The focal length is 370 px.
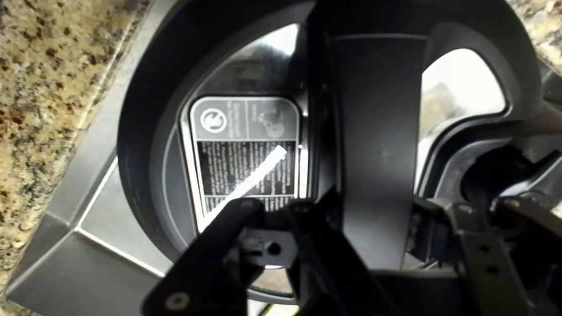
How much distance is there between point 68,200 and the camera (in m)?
0.51

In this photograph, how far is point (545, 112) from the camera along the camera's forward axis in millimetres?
169

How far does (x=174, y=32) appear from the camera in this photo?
0.15m

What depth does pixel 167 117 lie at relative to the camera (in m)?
0.16

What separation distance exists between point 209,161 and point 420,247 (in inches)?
3.89

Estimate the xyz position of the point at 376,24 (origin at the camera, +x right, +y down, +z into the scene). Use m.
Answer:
(0.033, -0.045, 0.123)

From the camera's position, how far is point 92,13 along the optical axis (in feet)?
0.94

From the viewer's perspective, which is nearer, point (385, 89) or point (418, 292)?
point (418, 292)

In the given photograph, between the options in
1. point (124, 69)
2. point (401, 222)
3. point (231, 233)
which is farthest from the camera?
point (124, 69)

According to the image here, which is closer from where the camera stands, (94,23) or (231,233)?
(231,233)

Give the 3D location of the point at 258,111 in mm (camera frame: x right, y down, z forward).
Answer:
(-10, -20, 160)

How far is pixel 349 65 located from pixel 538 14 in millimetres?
234

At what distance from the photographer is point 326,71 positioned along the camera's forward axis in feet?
0.42

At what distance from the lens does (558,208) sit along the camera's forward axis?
32.2 centimetres

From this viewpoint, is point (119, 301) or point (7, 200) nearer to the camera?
point (7, 200)

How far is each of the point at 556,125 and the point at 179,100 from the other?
0.17 m

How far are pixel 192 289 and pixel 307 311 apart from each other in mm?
28

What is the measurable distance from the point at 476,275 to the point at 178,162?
0.13 meters

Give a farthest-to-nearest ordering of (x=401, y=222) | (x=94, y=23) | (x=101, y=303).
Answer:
(x=101, y=303) > (x=94, y=23) > (x=401, y=222)

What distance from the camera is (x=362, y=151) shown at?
0.415 feet

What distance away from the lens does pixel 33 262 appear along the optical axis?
0.47m

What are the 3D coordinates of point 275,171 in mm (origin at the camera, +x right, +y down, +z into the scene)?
(-3, 7, 174)

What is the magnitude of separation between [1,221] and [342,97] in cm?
38.6
